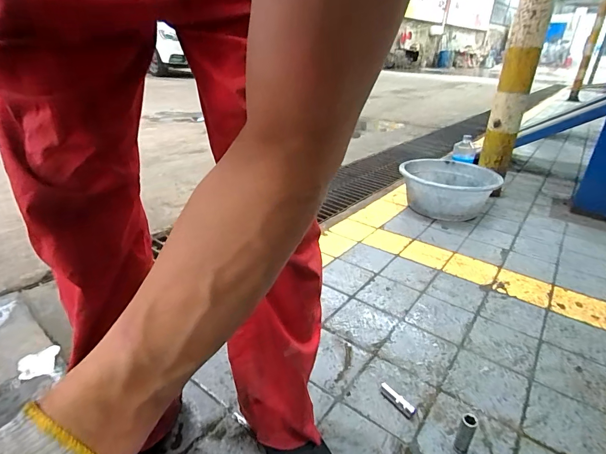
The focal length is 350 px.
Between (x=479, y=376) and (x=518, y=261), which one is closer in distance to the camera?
(x=479, y=376)

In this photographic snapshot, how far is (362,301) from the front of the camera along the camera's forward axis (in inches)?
39.40

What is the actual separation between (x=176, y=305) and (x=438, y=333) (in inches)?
32.52

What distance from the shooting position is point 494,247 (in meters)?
1.326

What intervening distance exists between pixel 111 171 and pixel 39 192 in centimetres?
7.5

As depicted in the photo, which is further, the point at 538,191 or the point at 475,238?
the point at 538,191

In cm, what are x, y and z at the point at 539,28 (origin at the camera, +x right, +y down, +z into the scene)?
(100.7, -84.0, 146.2)

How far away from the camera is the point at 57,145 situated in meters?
0.378

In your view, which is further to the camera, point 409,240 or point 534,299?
point 409,240

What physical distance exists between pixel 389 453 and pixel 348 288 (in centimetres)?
49.2

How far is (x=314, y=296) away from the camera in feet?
1.630

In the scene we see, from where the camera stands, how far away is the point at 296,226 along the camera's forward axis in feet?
0.794

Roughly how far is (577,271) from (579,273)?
0.029 meters

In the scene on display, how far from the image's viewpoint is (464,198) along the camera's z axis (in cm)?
145.0

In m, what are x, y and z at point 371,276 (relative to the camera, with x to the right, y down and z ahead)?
(0.221, 0.160, 1.121)

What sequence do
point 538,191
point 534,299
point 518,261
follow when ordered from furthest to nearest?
1. point 538,191
2. point 518,261
3. point 534,299

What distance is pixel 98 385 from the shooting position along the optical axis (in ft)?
0.669

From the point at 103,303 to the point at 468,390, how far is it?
0.709m

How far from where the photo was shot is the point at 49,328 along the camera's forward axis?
2.929ft

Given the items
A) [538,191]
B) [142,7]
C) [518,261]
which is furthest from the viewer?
[538,191]

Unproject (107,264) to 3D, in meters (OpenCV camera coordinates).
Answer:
(-0.246, 0.048, 0.453)

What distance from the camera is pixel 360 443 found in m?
0.631

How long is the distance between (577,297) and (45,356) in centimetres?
141.6
